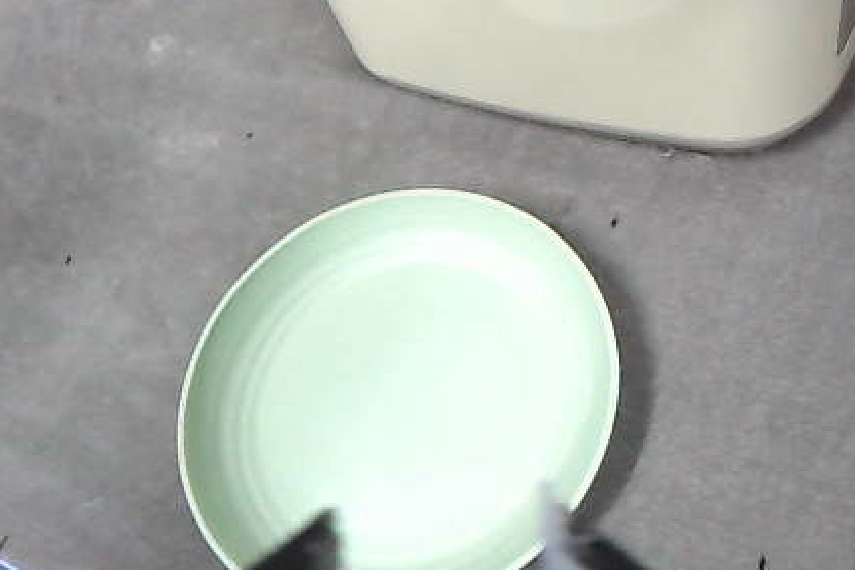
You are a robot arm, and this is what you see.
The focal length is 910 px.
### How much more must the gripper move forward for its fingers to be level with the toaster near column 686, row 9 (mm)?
236 mm

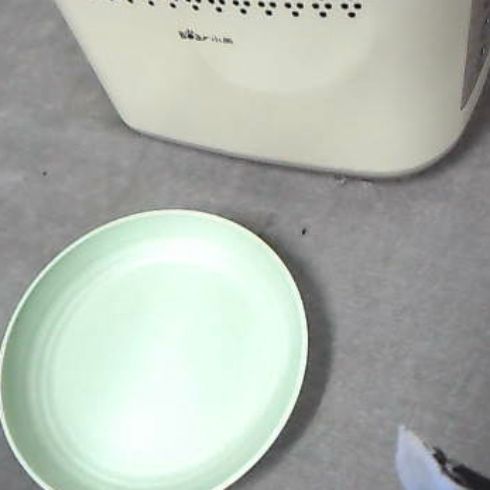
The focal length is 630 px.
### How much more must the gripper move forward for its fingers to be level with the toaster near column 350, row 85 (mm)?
234 mm

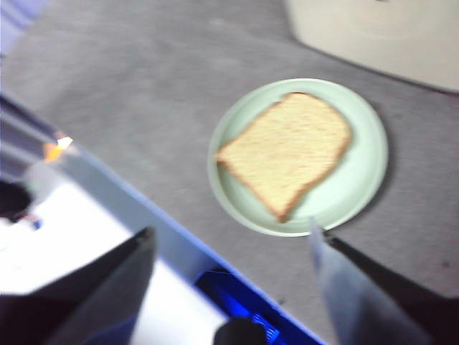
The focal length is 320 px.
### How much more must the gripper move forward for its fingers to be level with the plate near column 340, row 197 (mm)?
202 mm

